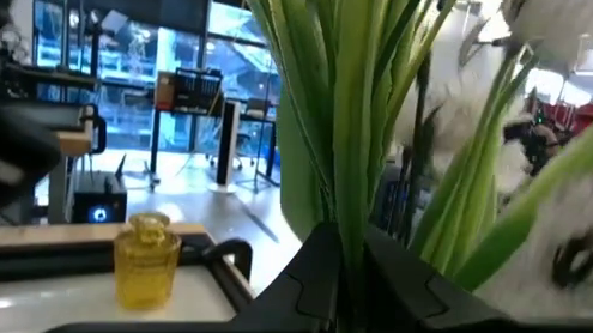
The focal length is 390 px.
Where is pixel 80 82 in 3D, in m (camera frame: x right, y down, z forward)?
(-1.420, -0.556, 2.641)

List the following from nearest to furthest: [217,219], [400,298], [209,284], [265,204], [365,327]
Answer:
[400,298] < [365,327] < [209,284] < [217,219] < [265,204]

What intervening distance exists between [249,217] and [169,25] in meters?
2.56

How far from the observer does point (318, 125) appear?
0.10 metres

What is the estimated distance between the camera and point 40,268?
492mm

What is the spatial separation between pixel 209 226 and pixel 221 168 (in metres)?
1.27

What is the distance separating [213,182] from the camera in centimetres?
441.1

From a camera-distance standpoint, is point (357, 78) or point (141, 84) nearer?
point (357, 78)

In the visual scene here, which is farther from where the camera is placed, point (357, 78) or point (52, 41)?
point (52, 41)

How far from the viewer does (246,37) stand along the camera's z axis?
501.5 centimetres

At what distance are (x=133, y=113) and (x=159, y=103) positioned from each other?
545 millimetres

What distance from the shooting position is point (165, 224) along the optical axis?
479 mm

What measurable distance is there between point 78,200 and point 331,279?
2180 mm

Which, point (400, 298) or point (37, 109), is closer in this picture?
point (400, 298)

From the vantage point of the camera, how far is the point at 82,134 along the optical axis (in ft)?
4.86

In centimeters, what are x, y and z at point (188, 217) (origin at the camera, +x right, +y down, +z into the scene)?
(-88.6, 42.2, 325.2)

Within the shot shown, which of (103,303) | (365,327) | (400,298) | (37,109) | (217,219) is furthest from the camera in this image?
(217,219)

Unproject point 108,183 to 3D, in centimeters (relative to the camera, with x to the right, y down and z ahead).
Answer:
(-102.5, 9.6, 217.2)

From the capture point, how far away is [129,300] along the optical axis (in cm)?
45.3

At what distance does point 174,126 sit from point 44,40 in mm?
1457

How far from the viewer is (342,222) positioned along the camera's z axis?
96mm

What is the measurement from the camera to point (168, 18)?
4557mm

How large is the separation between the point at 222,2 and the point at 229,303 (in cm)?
495.7
